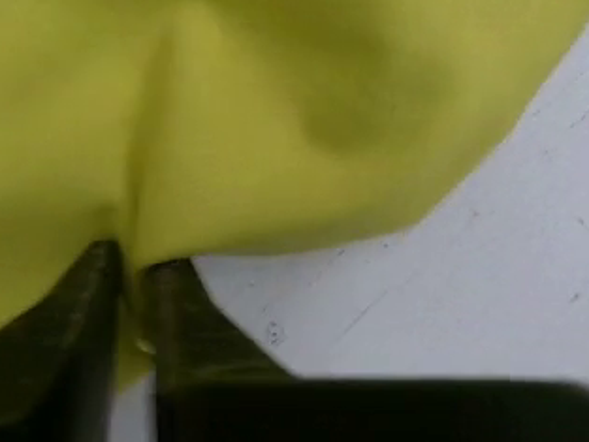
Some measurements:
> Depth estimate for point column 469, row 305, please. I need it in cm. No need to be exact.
roughly 16 cm
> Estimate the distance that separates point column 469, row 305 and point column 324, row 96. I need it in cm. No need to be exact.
roughly 6 cm
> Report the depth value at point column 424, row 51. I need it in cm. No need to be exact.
roughly 12 cm
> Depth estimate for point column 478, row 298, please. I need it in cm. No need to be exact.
roughly 16 cm
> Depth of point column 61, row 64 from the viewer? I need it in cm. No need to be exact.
roughly 13 cm
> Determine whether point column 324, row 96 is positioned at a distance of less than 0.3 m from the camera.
yep
